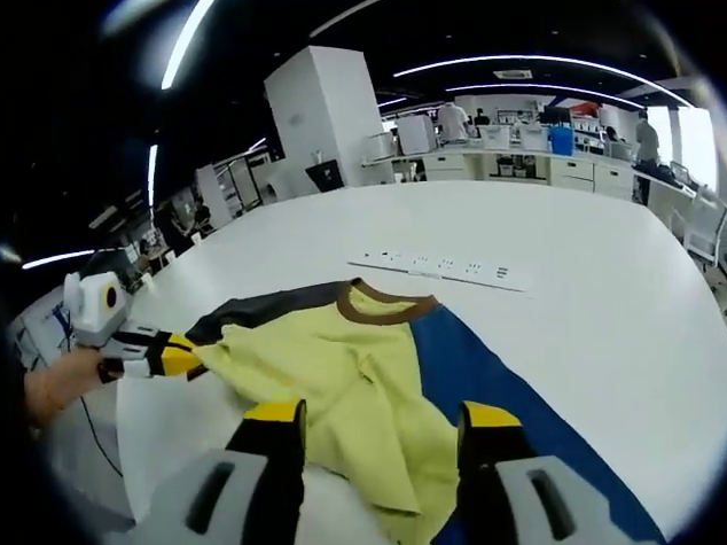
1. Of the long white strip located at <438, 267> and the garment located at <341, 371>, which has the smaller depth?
The garment
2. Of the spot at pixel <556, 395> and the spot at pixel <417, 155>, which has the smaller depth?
The spot at pixel <556, 395>
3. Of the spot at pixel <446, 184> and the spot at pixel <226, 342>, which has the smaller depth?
The spot at pixel <226, 342>
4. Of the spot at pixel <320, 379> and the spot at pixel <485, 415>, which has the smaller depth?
The spot at pixel <485, 415>
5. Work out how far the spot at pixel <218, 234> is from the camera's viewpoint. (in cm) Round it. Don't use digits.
One hundred thirty-six centimetres
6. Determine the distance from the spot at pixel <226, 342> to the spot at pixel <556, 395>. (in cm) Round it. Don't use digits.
Thirty-four centimetres
